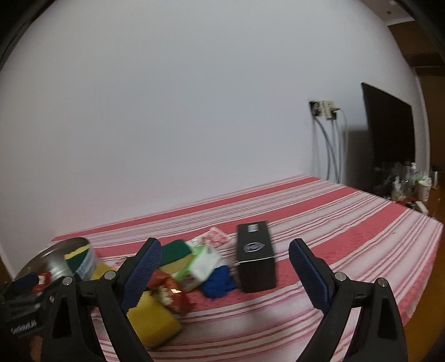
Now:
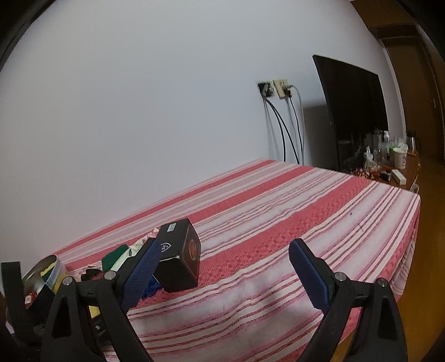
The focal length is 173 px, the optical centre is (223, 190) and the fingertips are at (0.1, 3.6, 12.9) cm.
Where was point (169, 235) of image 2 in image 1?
[253, 235]
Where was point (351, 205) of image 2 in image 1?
[394, 225]
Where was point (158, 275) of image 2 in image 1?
[242, 275]
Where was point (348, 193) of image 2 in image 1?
[391, 215]
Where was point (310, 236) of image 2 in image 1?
[366, 248]
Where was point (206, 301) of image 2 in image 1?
[289, 301]
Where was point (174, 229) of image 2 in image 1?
[258, 229]
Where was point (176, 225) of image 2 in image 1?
[259, 226]
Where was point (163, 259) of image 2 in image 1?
[256, 259]
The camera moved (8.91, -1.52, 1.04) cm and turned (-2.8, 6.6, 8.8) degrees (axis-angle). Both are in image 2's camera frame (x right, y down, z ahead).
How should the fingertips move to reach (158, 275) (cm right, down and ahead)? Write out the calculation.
Match in image 1: (242, 275)
Lens distortion: too large to triangulate
Depth by eye ≈ 16.1 cm
Right of the camera ≈ -7.1 cm
Down from the camera ≈ 9.2 cm
From the fingertips = (right, down, depth) - fingertips = (-7.1, 9.2, 16.1) - (0.1, 3.6, 12.9) = (-7.2, 5.6, 3.2) cm
Is that point where the fingertips would close? no
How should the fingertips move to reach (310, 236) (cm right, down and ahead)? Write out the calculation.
Match in image 1: (366, 248)
Lens distortion: too large to triangulate
Depth by eye ≈ 19.5 cm
Right of the camera ≈ 11.1 cm
Down from the camera ≈ 5.8 cm
From the fingertips = (right, down, depth) - fingertips = (11.1, 5.8, 19.5) - (0.1, 3.6, 12.9) = (11.0, 2.2, 6.6) cm
Is that point where the fingertips would close? no
